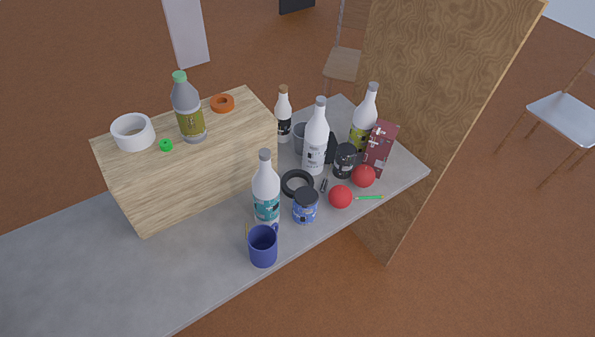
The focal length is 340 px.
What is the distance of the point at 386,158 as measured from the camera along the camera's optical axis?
3.534 feet

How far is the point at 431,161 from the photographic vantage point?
1302 millimetres

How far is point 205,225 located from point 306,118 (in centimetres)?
58.8

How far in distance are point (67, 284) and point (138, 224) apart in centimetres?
23.1

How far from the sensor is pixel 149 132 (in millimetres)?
860

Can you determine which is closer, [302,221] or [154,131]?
[154,131]

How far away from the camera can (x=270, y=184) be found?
0.867m

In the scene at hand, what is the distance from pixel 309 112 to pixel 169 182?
67.2 cm

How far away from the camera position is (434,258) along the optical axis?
79.19 inches

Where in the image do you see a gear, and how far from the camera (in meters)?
(165, 144), 0.856 meters

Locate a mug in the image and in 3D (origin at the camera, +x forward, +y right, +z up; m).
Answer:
(263,241), at (0.974, -0.099, -0.213)

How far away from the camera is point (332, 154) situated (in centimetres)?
121.2

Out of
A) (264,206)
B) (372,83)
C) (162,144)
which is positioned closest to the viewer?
(162,144)

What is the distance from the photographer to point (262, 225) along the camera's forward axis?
0.903 meters

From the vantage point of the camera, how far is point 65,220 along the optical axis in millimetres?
1002

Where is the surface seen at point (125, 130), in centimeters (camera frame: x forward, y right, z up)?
(89.7, -45.9, 10.2)

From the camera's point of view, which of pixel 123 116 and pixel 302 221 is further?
pixel 302 221

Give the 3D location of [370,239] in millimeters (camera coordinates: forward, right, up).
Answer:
(1959, 424, -412)

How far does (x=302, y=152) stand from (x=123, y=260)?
25.32 inches
